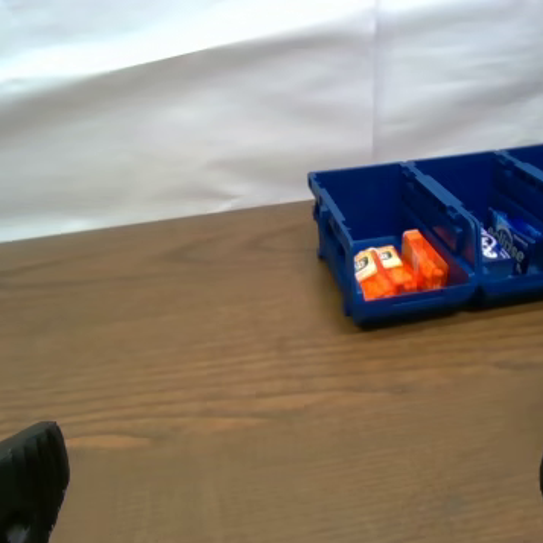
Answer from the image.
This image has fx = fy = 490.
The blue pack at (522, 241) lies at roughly 0.43 metres from the camera.
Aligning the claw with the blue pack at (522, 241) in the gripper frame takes 0.18 metres right and 0.09 metres down.
